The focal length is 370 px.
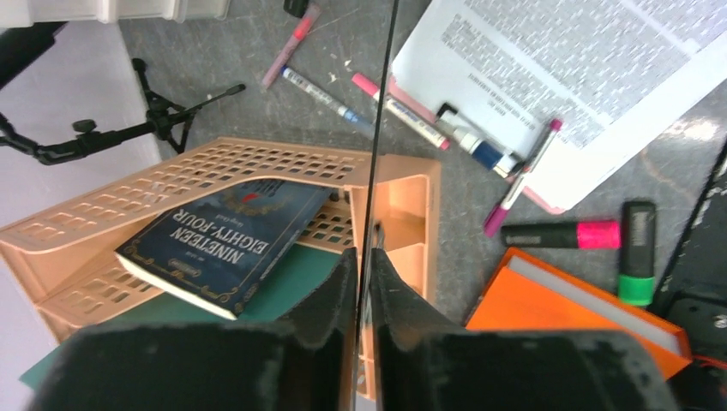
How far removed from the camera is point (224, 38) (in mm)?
451

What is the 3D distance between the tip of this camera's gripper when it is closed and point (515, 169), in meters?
0.256

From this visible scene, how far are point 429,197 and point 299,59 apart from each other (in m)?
0.213

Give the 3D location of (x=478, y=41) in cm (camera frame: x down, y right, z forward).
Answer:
(-14.5, 9.6, 32.3)

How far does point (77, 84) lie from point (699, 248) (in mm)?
760

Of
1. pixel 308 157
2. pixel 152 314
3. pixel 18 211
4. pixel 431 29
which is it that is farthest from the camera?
pixel 18 211

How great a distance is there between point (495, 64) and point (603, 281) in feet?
0.803

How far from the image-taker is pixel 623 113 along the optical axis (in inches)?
11.78

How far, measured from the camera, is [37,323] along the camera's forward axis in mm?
536

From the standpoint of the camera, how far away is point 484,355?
33 millimetres

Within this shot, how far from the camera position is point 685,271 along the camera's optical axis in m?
0.336

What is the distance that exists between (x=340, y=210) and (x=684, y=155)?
13.68 inches

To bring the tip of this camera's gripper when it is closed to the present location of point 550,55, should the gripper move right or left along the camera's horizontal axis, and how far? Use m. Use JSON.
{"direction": "right", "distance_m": 0.152}

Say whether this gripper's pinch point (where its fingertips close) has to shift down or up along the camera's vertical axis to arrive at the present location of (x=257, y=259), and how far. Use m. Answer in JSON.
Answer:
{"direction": "down", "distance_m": 0.033}

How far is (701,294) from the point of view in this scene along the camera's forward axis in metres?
0.339

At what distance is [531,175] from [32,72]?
62.0cm

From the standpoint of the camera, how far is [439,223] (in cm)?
43.4

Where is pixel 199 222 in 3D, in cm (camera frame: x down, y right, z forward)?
(1.7, -18.3, 39.7)

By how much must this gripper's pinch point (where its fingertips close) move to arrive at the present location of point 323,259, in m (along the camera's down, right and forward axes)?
(0.039, -0.049, 0.262)

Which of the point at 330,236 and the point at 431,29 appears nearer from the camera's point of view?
the point at 431,29

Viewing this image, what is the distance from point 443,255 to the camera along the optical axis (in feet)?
1.484

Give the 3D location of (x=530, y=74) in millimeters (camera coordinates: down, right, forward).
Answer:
(-115, 139, 318)

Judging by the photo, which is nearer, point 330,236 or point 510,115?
point 510,115

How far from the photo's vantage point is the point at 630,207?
32.5 cm

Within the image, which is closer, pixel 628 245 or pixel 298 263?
pixel 628 245

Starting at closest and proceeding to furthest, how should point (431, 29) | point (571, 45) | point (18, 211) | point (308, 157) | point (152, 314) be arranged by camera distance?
point (571, 45), point (431, 29), point (152, 314), point (308, 157), point (18, 211)

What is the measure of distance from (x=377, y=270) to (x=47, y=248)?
314 mm
